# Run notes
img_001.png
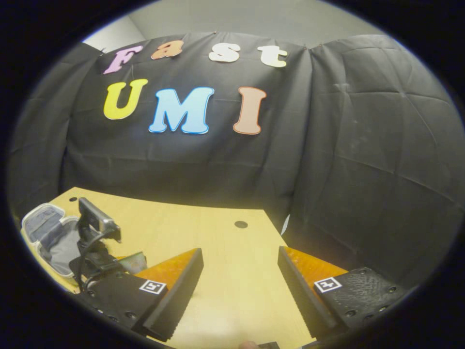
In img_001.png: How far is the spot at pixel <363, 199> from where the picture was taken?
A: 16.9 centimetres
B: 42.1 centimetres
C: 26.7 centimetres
B
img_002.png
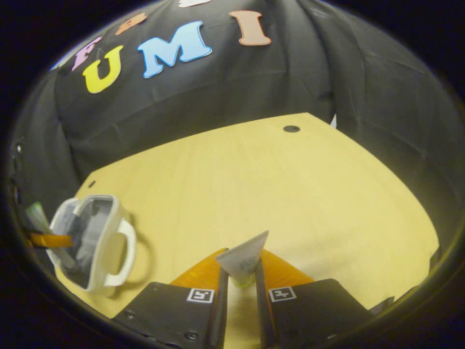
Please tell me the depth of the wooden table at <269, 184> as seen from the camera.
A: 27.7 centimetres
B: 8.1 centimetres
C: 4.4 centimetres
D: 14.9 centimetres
A
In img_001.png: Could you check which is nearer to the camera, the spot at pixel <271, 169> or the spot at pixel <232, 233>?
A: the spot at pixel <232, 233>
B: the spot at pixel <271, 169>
A
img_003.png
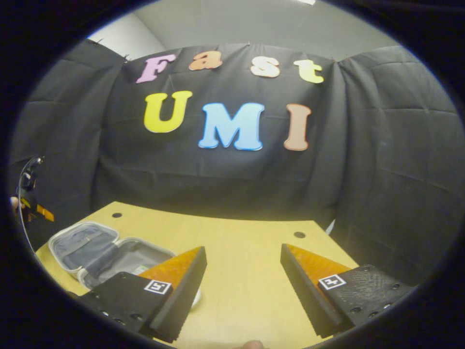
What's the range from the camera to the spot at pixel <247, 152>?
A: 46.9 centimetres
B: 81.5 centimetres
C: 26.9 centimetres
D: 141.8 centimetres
B
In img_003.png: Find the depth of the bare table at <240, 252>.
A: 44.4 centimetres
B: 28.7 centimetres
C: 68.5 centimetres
A
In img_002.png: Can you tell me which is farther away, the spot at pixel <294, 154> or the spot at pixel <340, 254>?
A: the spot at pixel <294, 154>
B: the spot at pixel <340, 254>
A
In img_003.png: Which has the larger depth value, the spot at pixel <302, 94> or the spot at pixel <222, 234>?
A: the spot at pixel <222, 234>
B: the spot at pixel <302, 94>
B
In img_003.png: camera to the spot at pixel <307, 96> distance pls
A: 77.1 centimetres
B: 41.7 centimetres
A
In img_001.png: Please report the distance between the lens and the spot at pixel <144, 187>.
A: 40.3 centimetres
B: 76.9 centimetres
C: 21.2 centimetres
B
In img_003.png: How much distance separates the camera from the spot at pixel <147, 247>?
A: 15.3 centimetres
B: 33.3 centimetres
B
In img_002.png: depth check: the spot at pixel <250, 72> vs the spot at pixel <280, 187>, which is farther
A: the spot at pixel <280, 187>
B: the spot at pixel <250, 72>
B
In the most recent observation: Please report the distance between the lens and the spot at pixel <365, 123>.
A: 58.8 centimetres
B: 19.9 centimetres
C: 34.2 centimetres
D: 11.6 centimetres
A
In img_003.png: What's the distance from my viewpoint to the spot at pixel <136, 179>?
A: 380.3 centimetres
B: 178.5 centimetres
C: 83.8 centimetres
C
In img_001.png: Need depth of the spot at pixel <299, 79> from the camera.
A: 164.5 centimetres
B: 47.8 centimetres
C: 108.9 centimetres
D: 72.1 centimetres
D
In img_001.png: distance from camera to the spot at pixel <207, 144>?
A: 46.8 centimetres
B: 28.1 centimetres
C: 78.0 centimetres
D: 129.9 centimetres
C
